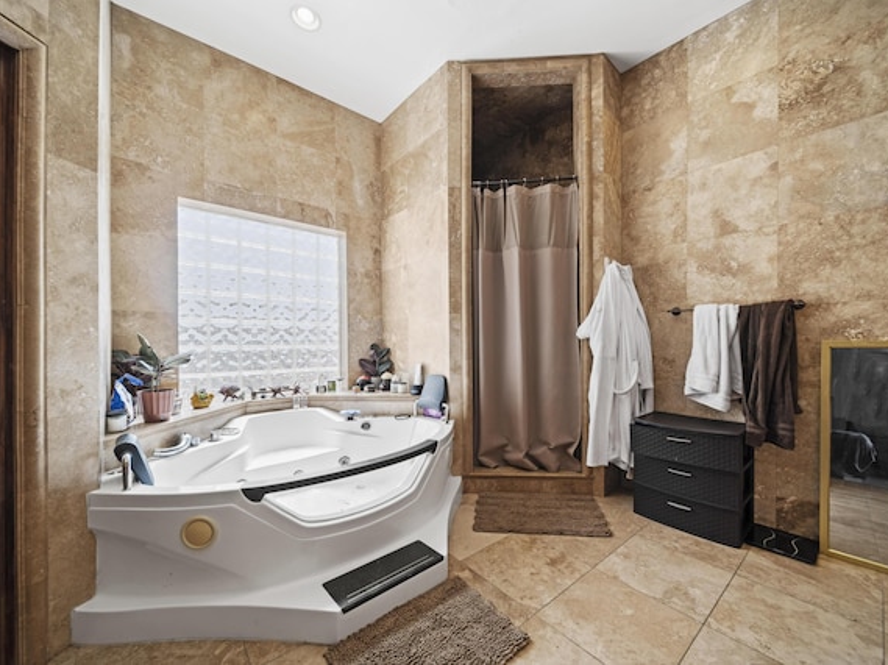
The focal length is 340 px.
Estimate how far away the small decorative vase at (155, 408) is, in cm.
177.6
